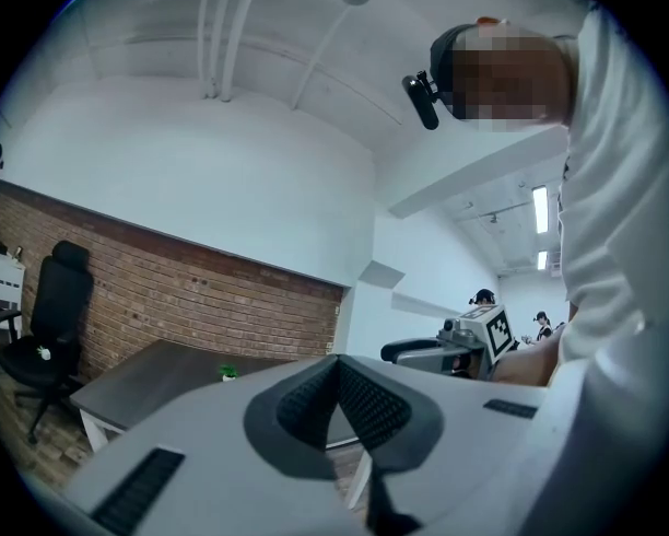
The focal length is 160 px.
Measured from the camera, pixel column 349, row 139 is 1657 millimeters away.
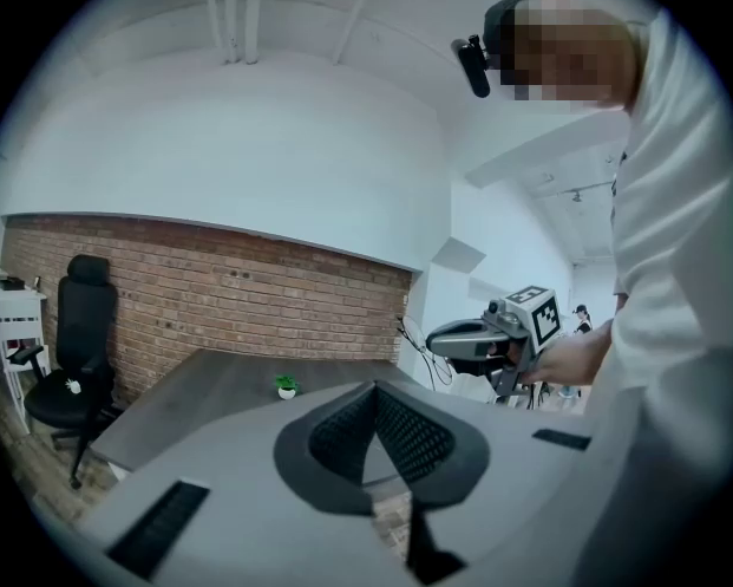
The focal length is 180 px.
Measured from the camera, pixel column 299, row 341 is 1029 millimeters away.
